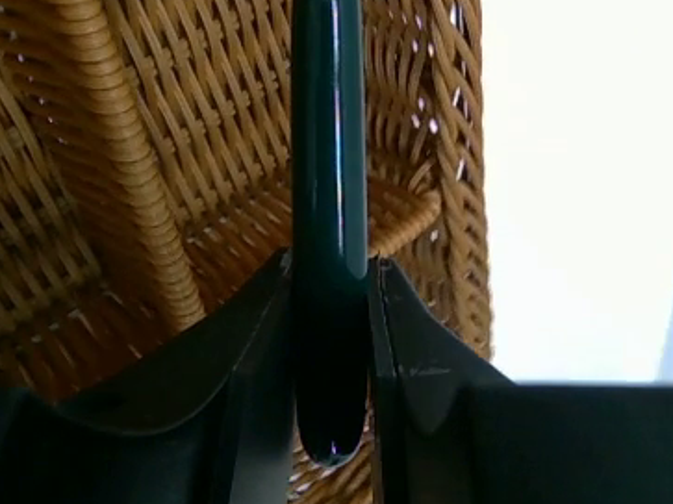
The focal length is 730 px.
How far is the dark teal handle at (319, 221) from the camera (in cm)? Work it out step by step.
True size ~ 1.2 cm
Opposite edges: (292, 222), (365, 221)
Size in pixels = sqrt((365 - 292)**2 + (222 - 221)**2) = 73 px
Depth = focal length * true size / size in pixels = 730 * 1.2 / 73 = 12.0 cm
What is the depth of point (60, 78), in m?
0.150
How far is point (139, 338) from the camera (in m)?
0.194
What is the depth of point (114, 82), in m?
0.136
